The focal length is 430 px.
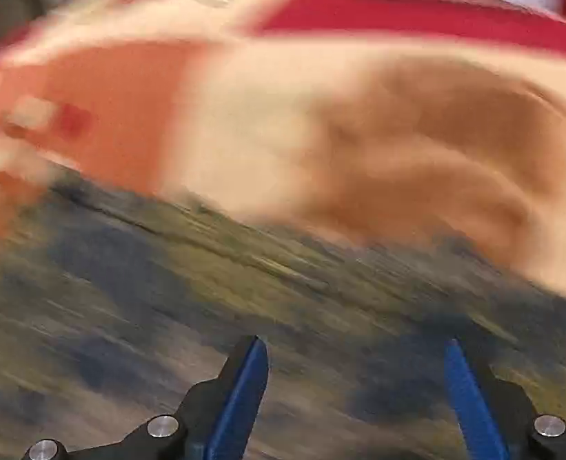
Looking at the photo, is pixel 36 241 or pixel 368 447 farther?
pixel 36 241

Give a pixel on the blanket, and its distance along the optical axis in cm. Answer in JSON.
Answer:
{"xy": [425, 159], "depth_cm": 21.1}

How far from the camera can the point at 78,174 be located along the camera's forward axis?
27.7 cm

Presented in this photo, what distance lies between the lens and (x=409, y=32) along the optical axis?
0.887 ft

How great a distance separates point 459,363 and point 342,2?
32.7 centimetres

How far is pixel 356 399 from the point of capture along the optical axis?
16.2cm

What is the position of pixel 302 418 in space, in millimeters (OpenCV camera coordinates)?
(6, 77, 162)

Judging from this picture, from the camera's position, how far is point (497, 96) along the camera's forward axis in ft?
0.68

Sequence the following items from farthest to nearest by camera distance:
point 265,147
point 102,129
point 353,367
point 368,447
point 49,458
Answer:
point 102,129
point 265,147
point 353,367
point 368,447
point 49,458

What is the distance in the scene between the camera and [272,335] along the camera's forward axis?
18.8 cm

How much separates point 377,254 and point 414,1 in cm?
25.5

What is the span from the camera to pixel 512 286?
172 mm

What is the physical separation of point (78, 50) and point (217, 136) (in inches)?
8.32

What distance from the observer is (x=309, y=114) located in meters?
0.24

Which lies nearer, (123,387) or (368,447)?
(368,447)

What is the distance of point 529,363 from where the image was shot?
15.3 cm

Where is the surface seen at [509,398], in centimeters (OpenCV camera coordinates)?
(4.9, 3.8, 7.8)

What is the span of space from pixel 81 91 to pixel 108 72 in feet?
0.09
